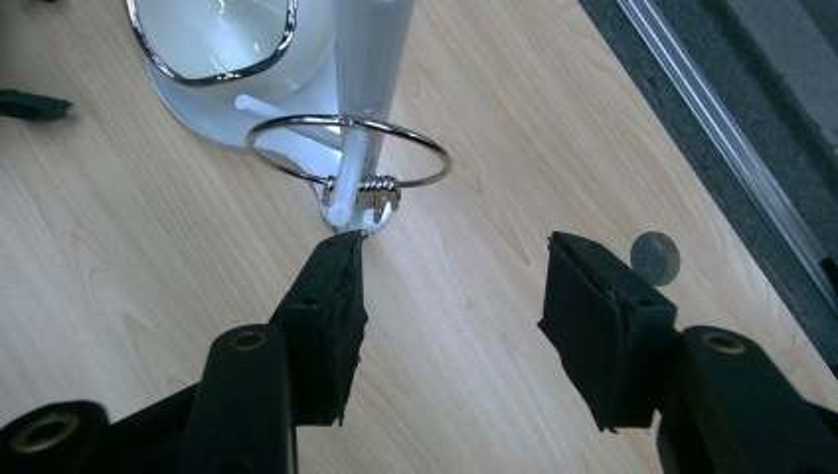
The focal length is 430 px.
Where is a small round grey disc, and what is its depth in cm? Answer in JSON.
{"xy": [657, 257], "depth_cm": 38.5}
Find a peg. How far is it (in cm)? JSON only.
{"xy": [340, 192], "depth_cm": 12.6}
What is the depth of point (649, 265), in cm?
38.3
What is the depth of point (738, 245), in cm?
39.1
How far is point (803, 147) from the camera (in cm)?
110.6
